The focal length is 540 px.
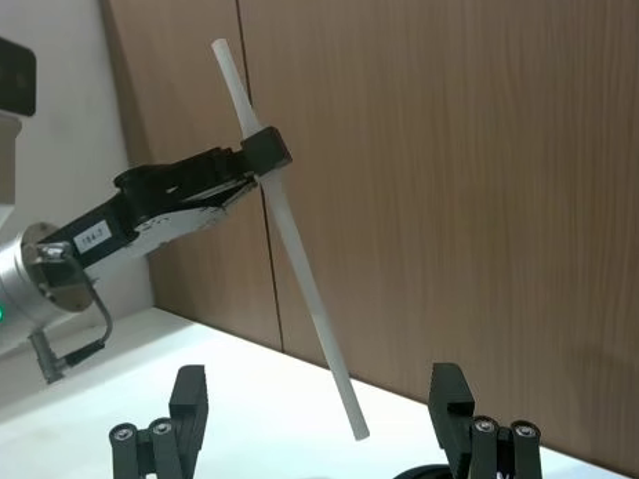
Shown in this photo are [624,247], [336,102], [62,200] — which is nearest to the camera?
[624,247]

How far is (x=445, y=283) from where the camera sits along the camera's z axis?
540 millimetres

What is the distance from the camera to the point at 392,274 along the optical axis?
0.585m

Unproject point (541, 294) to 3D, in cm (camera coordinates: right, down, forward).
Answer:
(18.9, 4.8, 47.4)

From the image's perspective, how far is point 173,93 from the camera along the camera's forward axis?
79.2 centimetres

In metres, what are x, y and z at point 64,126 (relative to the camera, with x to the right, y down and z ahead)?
(-0.414, -0.184, 0.857)

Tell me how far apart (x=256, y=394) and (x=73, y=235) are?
42.8 cm

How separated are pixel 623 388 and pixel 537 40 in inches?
11.13

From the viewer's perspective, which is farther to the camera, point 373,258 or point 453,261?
point 373,258

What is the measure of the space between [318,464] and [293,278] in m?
0.259

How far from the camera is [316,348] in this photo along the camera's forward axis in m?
0.706

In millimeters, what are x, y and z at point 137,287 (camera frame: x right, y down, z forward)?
(-339, 90, 986)

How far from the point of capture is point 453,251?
0.525 metres

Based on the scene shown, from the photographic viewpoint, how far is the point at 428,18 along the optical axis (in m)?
0.483

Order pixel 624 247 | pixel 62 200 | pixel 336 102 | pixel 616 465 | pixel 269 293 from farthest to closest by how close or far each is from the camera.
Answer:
1. pixel 62 200
2. pixel 269 293
3. pixel 336 102
4. pixel 616 465
5. pixel 624 247

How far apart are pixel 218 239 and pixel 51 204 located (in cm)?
29.6

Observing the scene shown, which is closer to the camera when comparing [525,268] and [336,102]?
[525,268]

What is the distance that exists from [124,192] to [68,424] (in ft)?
1.637

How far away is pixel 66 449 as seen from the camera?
1.882 feet

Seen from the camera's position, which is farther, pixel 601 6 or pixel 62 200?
pixel 62 200

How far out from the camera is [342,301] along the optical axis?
651mm

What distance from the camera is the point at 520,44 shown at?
43.4 cm

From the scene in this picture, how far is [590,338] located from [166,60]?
0.648m
